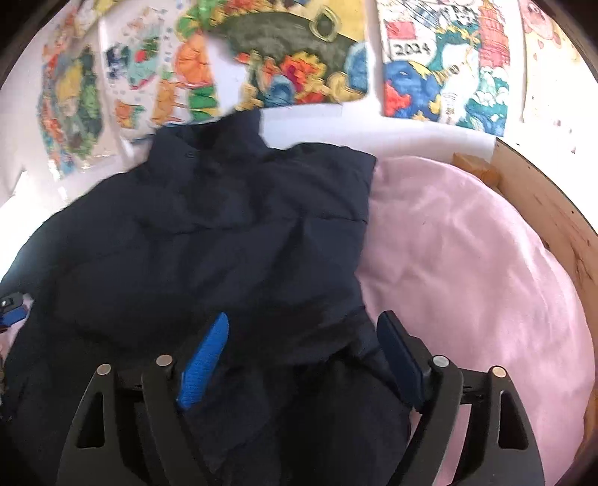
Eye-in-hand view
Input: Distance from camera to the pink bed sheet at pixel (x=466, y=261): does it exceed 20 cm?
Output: no
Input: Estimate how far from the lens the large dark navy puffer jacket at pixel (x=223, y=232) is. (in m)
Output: roughly 0.193 m
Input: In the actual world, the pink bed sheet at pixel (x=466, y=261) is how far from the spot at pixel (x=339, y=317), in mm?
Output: roughly 103 mm
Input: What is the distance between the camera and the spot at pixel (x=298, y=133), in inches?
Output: roughly 14.3 in
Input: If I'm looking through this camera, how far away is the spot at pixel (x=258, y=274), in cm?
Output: roughly 15.3 cm
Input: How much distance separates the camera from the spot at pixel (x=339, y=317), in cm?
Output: roughly 12.9 cm
